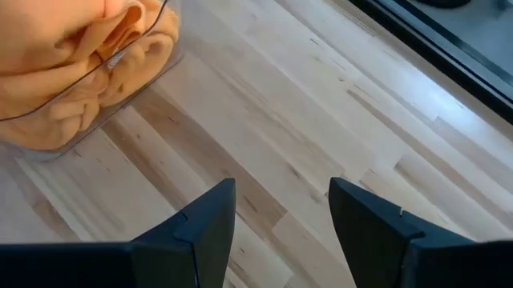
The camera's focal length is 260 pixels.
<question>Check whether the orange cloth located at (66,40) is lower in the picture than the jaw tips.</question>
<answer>no</answer>
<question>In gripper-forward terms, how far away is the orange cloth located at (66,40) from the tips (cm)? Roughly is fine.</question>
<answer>15</answer>
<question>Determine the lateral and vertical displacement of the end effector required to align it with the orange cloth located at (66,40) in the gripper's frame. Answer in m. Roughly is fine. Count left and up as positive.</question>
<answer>+0.18, +0.06</answer>
